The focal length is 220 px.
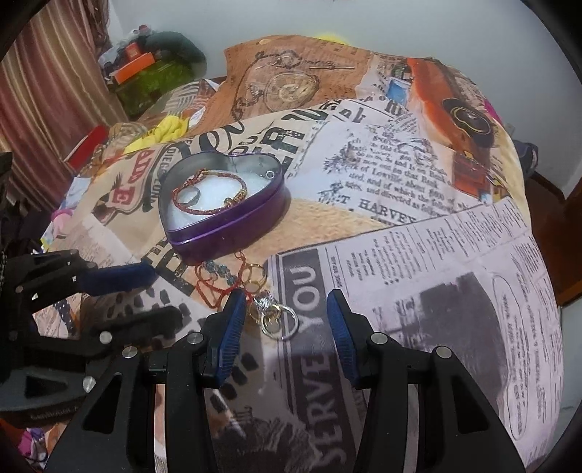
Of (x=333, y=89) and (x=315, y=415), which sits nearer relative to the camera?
(x=315, y=415)

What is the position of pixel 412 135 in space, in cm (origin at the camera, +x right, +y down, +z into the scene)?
(14.4, -11.7, 20.2)

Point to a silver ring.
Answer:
(191,194)

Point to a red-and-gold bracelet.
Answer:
[209, 194]

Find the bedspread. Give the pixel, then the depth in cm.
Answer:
(436, 254), 13.2 cm

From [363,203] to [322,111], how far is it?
0.161 meters

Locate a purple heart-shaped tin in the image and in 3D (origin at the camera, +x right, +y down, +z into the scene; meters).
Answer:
[226,233], at (-0.037, -0.005, 0.142)

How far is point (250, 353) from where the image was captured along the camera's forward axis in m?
0.113

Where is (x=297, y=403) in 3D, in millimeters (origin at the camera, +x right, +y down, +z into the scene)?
(7, 84, 93)

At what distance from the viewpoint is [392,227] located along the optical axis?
6.00 inches

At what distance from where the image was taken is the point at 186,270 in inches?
5.83

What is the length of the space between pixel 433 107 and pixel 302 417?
573mm

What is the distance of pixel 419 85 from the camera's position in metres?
0.392

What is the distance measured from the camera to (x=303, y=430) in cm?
8.0

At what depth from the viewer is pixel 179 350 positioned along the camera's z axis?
69 mm

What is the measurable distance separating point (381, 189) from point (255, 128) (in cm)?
19.0

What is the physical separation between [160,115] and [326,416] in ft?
3.705

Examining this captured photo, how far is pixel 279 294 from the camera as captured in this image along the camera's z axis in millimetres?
136

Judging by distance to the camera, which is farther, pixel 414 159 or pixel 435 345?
pixel 414 159

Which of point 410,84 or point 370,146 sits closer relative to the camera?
point 370,146

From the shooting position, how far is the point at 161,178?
0.799ft
